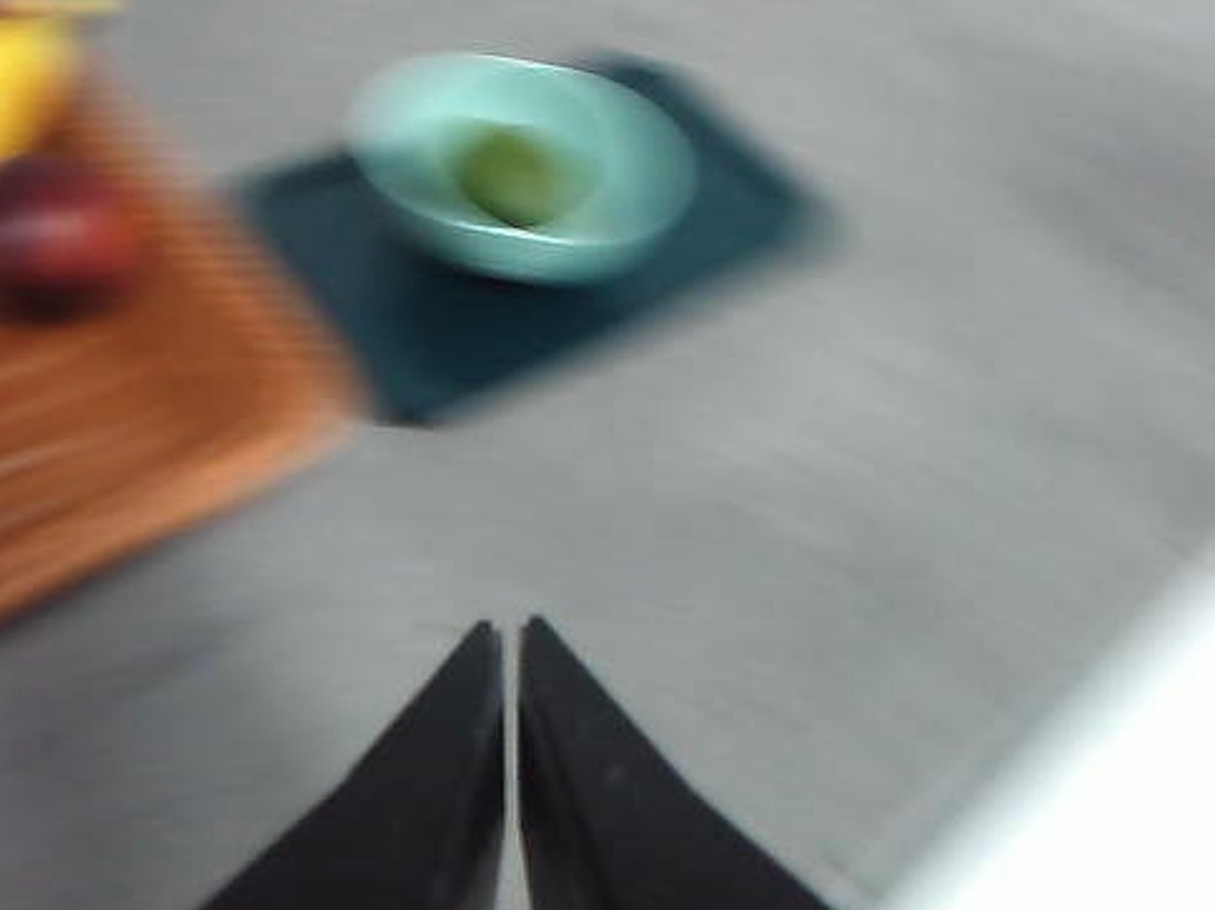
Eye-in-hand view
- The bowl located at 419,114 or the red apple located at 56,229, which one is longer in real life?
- the bowl
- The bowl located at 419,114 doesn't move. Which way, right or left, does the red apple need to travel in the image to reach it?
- right
